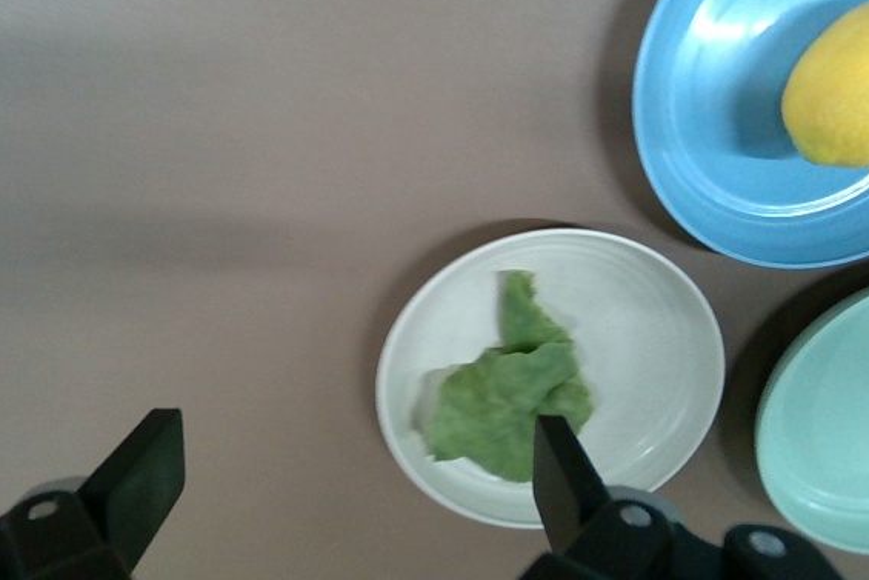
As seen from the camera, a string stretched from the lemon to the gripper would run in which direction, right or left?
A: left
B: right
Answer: A: left
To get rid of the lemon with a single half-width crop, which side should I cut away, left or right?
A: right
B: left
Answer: A: right
